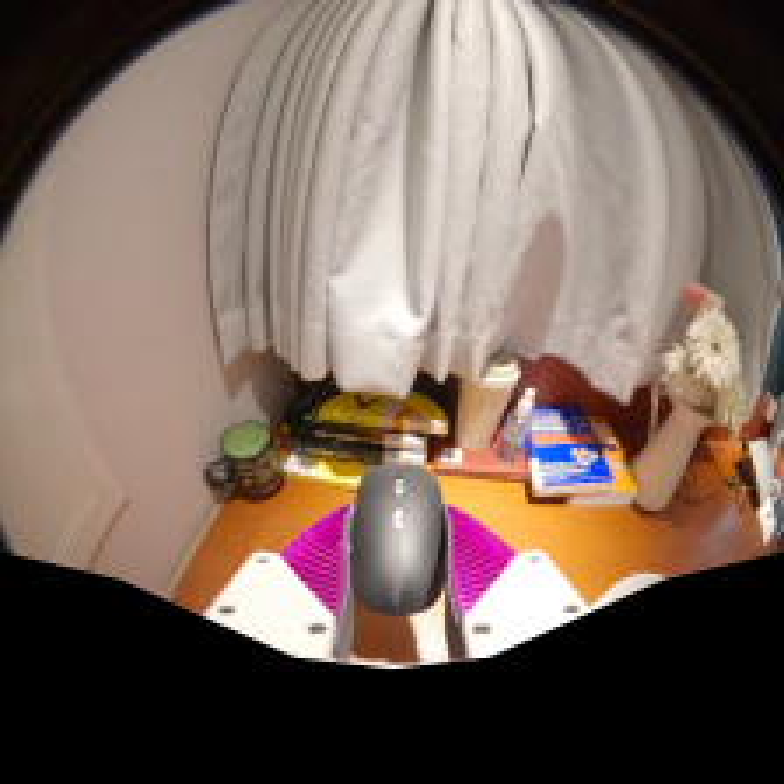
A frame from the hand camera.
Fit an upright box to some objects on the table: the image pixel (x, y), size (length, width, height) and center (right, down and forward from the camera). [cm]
green mug: [250, 467]; [11.8, 7.7, 10.0]; [-21.9, 11.7, 42.1] cm

